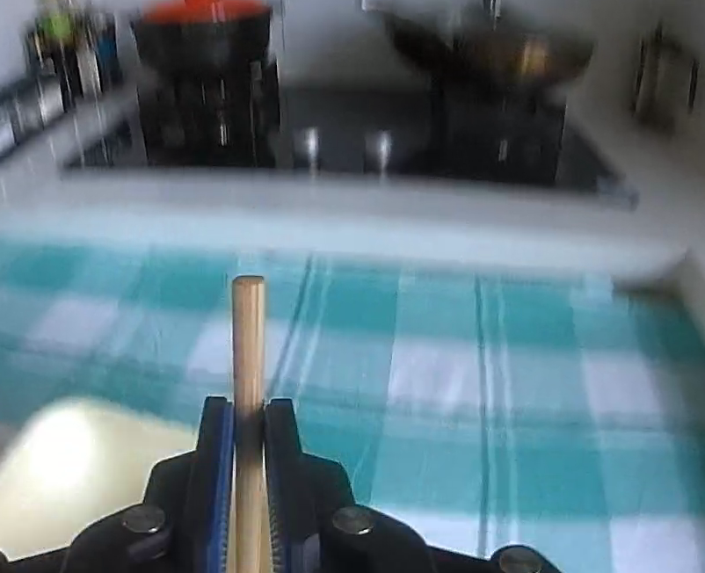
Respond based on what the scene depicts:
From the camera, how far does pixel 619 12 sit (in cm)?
87.9

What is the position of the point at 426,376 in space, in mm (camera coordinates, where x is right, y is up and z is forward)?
(63, -75, 447)

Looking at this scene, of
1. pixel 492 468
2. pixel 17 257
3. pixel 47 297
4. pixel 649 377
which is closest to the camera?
pixel 492 468

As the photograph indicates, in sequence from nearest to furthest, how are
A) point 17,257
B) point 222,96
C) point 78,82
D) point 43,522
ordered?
point 43,522
point 17,257
point 222,96
point 78,82

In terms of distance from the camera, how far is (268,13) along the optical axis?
0.708 metres

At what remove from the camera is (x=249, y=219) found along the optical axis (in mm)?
548

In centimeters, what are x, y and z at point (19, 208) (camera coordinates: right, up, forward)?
(-39.8, 9.4, 55.9)

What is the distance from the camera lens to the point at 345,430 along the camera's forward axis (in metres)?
0.398

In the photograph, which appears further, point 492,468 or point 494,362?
point 494,362

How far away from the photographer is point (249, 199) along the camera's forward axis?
0.575 m

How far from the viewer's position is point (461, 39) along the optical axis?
0.589 meters

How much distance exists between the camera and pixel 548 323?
0.504 m

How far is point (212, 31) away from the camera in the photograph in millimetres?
662

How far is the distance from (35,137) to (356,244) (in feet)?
1.921

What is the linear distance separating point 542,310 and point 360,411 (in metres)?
0.223

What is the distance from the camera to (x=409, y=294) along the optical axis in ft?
1.744

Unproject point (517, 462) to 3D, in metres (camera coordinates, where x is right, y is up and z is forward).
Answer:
(0.127, -0.130, 0.377)

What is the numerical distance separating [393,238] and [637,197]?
0.339m

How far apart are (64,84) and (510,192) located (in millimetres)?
784

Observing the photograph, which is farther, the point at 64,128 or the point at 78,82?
the point at 78,82

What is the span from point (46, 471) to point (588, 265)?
20.84 inches

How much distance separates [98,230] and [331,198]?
0.880ft
